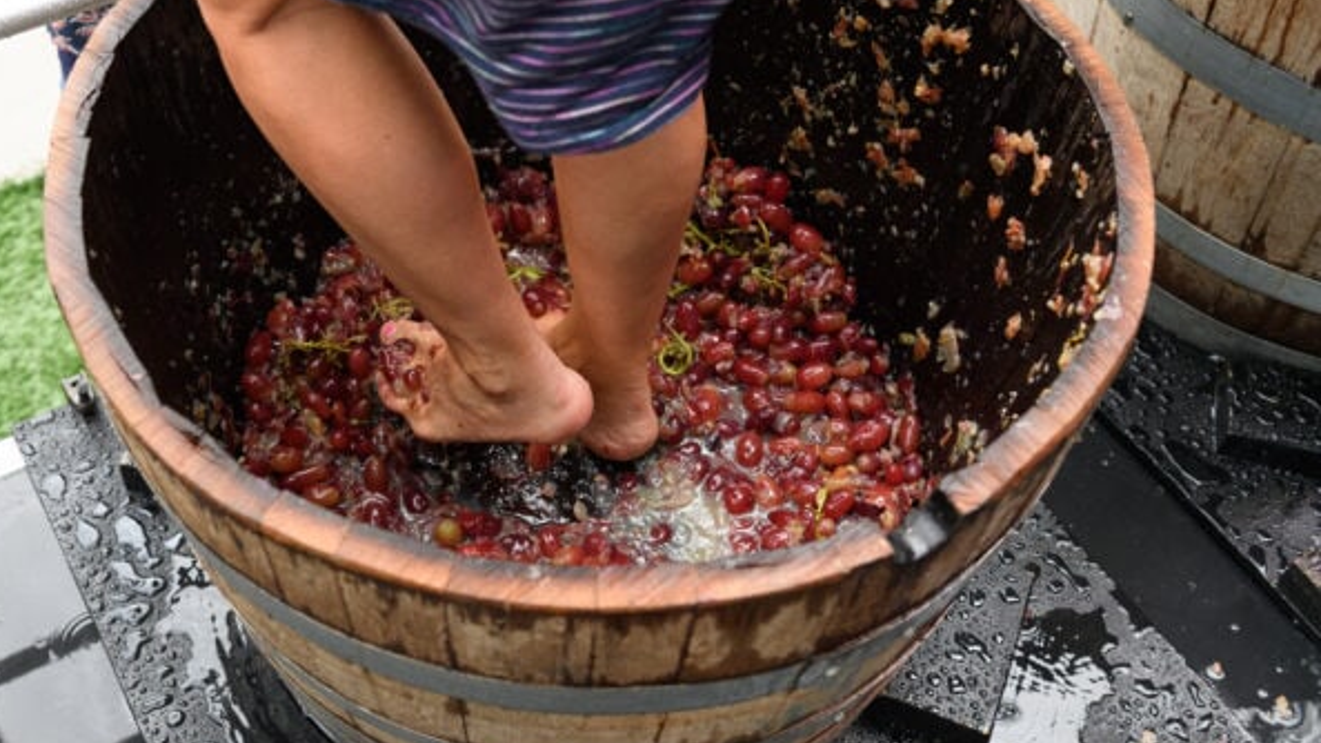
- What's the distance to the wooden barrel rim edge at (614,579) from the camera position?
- ~138.9 centimetres.
